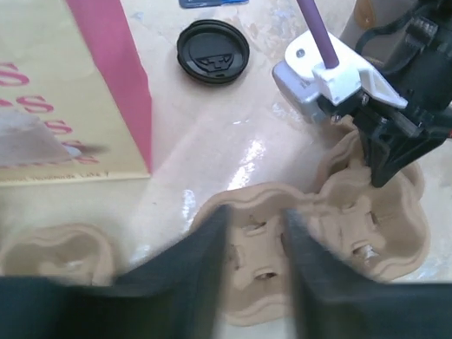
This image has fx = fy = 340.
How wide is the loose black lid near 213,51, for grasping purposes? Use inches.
About 3.6 inches across.

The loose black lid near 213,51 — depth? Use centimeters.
Roughly 44.6 centimeters from the viewpoint.

